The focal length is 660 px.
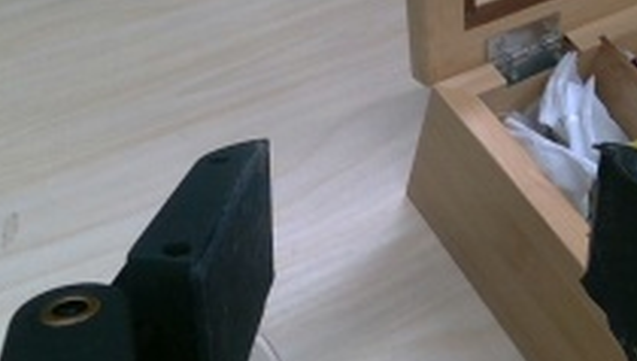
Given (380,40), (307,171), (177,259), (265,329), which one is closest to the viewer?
(177,259)

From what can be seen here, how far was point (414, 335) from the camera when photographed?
10.62 inches

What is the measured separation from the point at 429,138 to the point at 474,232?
4.2 cm

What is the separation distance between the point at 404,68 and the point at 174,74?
0.12 metres

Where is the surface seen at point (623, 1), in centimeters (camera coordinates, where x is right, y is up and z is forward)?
(13.4, 7.8, 27.5)

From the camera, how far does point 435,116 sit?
25.5 centimetres

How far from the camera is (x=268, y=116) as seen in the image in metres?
0.34

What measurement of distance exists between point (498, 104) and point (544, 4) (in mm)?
46

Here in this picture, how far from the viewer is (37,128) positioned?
0.33m

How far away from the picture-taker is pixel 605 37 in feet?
0.87

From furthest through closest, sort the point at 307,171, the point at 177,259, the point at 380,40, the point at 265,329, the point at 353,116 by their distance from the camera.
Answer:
1. the point at 380,40
2. the point at 353,116
3. the point at 307,171
4. the point at 265,329
5. the point at 177,259

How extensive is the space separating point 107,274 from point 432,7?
17.1 cm

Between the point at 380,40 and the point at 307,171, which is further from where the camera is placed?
the point at 380,40

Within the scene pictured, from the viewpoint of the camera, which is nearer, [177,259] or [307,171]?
[177,259]

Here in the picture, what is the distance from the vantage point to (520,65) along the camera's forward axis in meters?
0.26

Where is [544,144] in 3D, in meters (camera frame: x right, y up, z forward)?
(0.082, 0.013, 0.231)

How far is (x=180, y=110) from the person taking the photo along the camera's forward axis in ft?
1.10

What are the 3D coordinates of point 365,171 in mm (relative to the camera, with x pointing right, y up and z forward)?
(23, 4, 316)

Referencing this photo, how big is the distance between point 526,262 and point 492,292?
3.5 cm

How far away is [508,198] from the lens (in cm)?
23.1

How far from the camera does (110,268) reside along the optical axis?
286 millimetres

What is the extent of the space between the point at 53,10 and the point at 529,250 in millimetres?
291

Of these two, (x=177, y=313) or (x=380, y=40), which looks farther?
(x=380, y=40)
